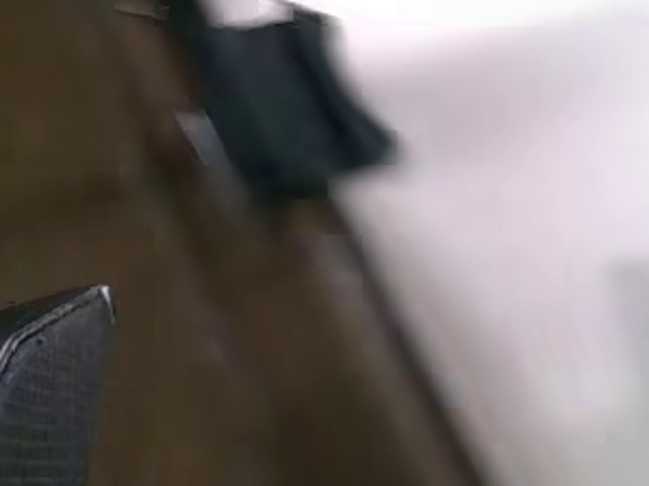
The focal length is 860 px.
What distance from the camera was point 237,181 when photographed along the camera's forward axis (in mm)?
134

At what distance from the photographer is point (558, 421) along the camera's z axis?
11.5 cm

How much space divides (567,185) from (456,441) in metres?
0.045

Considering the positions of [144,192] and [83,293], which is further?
[144,192]

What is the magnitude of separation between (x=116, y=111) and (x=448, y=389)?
0.069 meters

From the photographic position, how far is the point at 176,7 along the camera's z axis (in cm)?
14.6

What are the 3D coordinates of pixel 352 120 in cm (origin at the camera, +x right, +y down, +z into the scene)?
(0.4, -1.9, 13.5)

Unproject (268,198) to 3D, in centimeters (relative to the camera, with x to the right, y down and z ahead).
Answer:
(-0.9, -0.7, 13.2)

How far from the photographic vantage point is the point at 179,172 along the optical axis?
0.135 meters

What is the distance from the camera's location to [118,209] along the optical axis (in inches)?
5.21

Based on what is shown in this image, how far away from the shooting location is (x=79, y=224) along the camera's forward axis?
0.131 metres

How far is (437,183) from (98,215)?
5.2 cm

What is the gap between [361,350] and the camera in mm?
123

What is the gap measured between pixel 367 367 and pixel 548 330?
2.6 centimetres

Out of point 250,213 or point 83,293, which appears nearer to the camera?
point 83,293

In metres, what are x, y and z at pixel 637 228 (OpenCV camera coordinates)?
(0.048, -0.002, 0.134)

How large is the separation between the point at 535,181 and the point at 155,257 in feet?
0.197

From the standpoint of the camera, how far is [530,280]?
0.417 feet

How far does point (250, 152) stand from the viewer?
0.132 meters

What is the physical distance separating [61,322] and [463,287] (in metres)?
0.061

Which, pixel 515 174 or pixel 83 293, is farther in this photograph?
pixel 515 174
